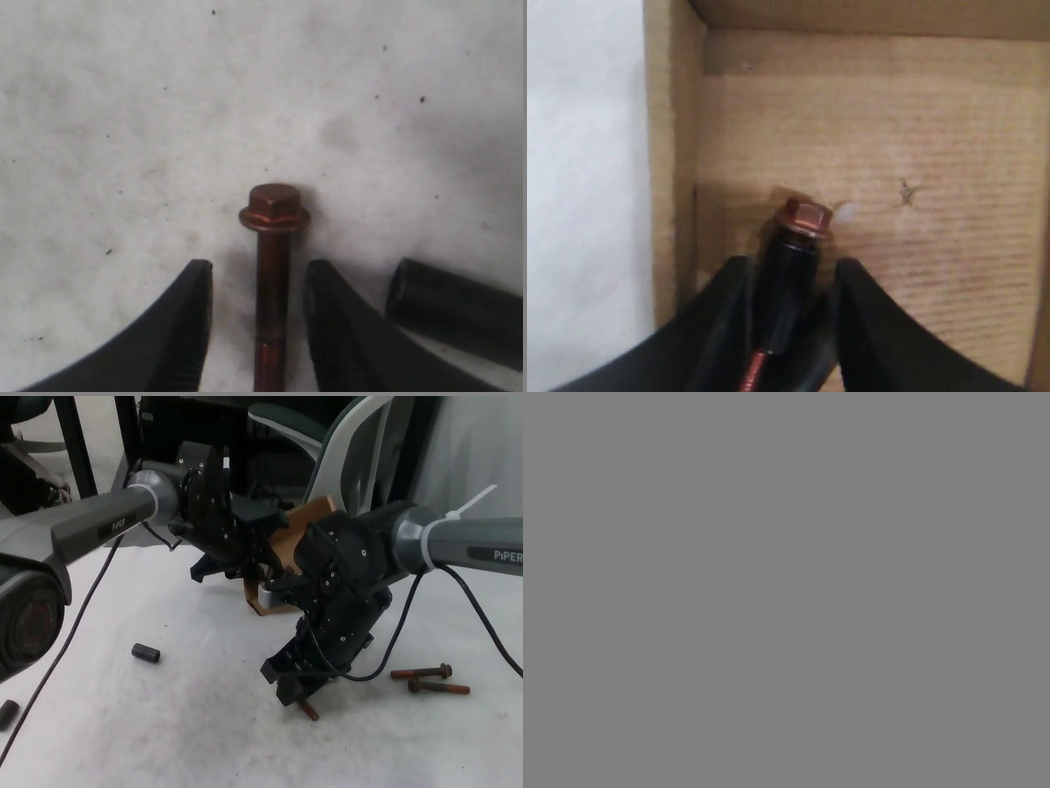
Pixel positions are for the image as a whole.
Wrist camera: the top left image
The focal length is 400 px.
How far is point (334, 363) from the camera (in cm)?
8.8
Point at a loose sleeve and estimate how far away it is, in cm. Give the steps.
Pixel: (457, 314)
Edge pixels: (449, 345), (473, 281)
Size in pixels = √((473 - 449)² + (345 - 281)²) = 68 px
Real size ≈ 1.8 cm
Distance from the camera = focal length · real size / size in pixels = 400 · 1.8 / 68 = 10.6 cm
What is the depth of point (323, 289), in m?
0.10
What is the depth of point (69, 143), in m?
0.14
